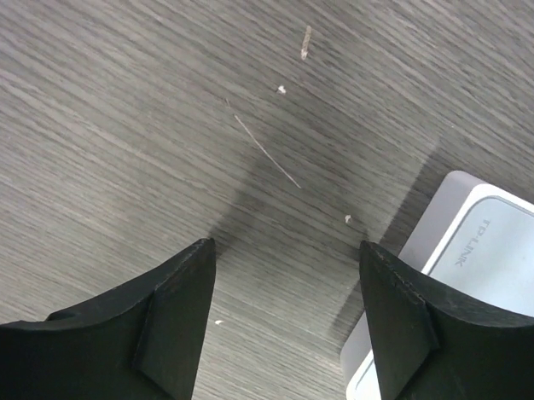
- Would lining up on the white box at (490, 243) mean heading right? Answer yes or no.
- yes
